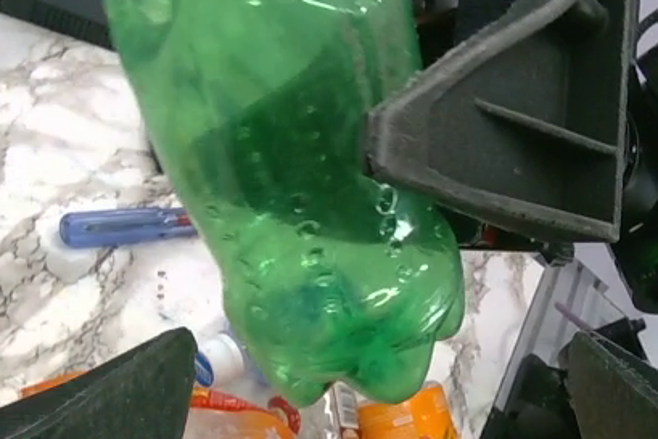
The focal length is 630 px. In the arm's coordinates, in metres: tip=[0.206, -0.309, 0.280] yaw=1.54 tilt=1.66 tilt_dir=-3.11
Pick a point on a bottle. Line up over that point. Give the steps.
Bottle: at (259, 5)
Spot straight below the gripper: (380, 346)
Gap right in the image ≈ -0.056 m
Gap up in the image ≈ 0.018 m
Image right, in the arm's axes = (cos(yaw), sin(yaw)) = (cos(1.54), sin(1.54)) = (0.031, 1.000)
Image up, in the arm's axes = (-sin(yaw), cos(yaw)) = (-1.000, 0.031)
Move = gap right × image right + gap up × image up = -0.056 × (0.031, 1.000) + 0.018 × (-1.000, 0.031) = (-0.020, -0.055) m
Target = tip + move = (0.206, -0.309) + (-0.020, -0.055) = (0.186, -0.364) m
Distance to move = √((-0.020)² + (-0.055)²) = 0.059 m
Lined up before the move (within 0.02 m)? 0.059 ≥ 0.02, so no
